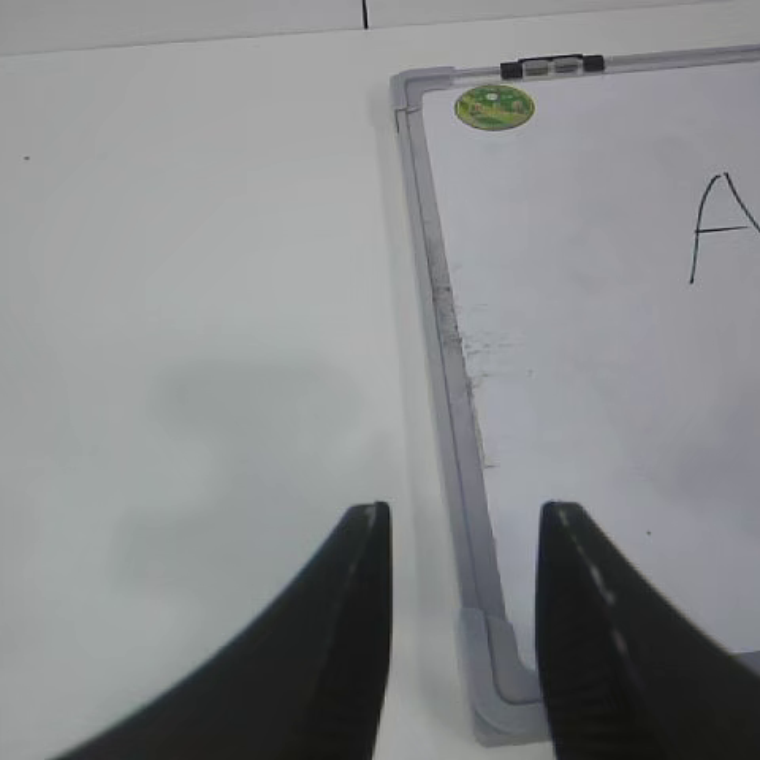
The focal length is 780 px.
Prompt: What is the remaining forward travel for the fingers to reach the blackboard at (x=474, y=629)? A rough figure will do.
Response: 15 centimeters

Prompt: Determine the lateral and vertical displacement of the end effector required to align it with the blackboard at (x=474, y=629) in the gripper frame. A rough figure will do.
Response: right by 1 centimeter, down by 14 centimeters

